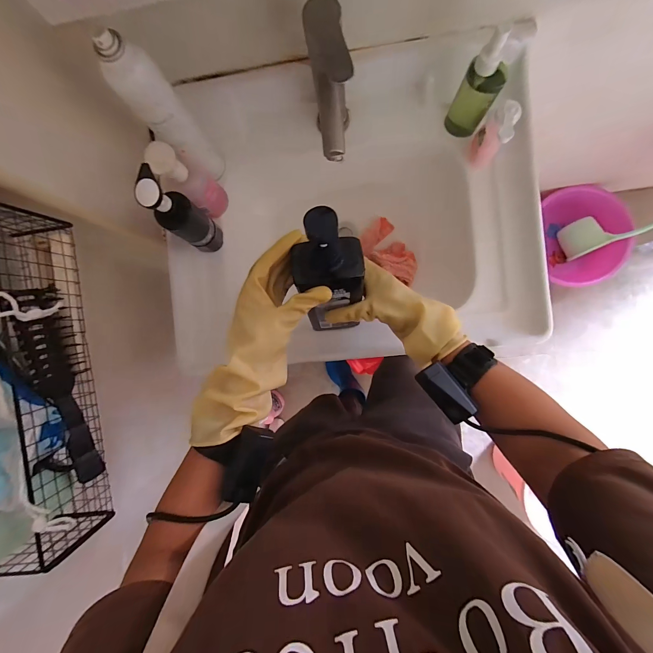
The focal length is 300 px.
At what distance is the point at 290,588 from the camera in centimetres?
18.6

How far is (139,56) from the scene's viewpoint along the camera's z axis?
0.313 m

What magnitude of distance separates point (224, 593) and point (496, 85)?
0.610 m

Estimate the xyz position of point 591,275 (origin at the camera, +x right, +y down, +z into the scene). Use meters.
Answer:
(0.981, -0.190, 1.108)

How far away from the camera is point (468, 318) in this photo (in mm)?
479

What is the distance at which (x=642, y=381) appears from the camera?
132.2cm

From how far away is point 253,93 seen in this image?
1.570 ft

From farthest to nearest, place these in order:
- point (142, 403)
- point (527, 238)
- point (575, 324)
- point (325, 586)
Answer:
point (575, 324) > point (142, 403) > point (527, 238) > point (325, 586)

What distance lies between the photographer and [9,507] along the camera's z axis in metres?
0.236

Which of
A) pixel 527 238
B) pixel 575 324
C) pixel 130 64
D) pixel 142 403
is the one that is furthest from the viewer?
pixel 575 324

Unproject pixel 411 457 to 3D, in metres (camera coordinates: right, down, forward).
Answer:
(0.084, 0.131, 0.298)

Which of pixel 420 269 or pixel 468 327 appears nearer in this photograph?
pixel 468 327

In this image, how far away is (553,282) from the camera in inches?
47.33

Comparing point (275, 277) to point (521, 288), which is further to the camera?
point (521, 288)

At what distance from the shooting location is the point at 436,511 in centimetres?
20.7

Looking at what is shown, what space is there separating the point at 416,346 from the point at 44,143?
474 millimetres

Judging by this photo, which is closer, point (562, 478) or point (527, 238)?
point (562, 478)

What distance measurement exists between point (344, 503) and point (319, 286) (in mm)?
211

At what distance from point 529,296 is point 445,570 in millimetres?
416

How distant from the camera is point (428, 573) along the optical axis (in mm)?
184

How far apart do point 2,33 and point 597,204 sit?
57.49 inches

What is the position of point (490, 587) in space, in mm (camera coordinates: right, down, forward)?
(87, 138, 159)

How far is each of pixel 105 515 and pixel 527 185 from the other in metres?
0.682
